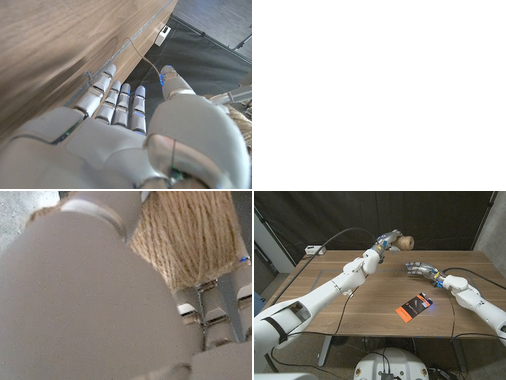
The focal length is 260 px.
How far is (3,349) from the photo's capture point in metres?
0.054

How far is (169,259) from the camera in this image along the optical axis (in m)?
0.129

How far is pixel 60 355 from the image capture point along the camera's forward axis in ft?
0.169

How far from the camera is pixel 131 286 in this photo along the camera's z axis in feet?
0.203

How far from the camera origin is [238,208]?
0.410 metres

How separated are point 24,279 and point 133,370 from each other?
2.9 centimetres

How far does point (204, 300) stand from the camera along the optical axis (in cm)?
13.8

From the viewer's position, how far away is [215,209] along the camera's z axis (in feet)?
0.398

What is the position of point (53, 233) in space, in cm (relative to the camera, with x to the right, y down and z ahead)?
(-1.7, -1.2, 6.8)

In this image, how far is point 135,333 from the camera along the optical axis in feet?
0.181

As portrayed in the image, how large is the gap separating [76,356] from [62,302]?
0.45 inches

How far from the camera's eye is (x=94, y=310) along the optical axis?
0.186ft

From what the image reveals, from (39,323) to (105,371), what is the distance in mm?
16

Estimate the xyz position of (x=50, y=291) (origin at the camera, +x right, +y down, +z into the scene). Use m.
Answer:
(-0.015, 0.001, 0.058)

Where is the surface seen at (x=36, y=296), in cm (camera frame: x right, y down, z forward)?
(-1.7, 0.2, 5.8)
